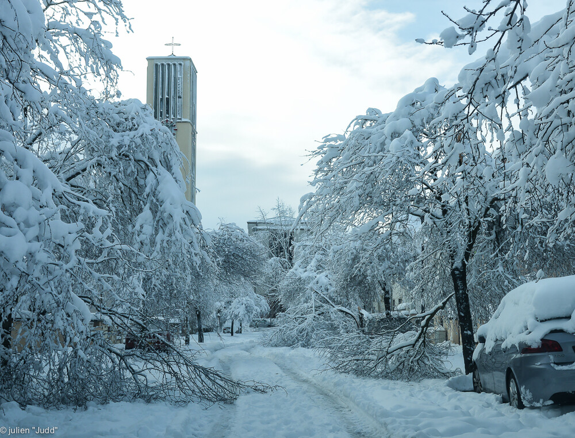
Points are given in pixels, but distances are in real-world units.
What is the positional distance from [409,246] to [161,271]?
15790 mm

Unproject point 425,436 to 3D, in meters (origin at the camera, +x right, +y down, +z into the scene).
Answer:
(1.66, 2.61, 5.93)

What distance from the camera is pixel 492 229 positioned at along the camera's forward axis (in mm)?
11523

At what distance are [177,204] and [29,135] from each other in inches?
111

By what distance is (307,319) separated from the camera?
1018 inches

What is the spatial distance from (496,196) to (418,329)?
426cm

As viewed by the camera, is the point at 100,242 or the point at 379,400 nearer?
the point at 100,242

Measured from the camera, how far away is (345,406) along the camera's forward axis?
9008 mm

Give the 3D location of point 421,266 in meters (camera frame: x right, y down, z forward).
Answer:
(3.55, 1.26, 13.08)

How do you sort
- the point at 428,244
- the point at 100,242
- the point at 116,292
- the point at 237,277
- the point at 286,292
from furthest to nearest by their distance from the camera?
the point at 286,292 → the point at 237,277 → the point at 428,244 → the point at 116,292 → the point at 100,242

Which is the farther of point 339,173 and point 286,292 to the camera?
point 286,292

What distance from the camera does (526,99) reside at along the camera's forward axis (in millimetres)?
5145

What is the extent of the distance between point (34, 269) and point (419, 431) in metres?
4.75

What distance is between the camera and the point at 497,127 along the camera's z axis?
18.0ft

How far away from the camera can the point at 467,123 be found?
248 inches

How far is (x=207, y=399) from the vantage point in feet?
27.8

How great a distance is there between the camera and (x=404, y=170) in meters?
10.5

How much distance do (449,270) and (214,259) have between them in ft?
28.3

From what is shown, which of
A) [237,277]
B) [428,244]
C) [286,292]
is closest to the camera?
[428,244]

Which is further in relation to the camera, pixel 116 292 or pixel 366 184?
pixel 366 184

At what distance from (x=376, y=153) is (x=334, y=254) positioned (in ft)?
28.0

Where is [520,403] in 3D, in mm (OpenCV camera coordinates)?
(3208, 2535, 6801)

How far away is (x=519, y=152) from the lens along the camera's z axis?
532 cm
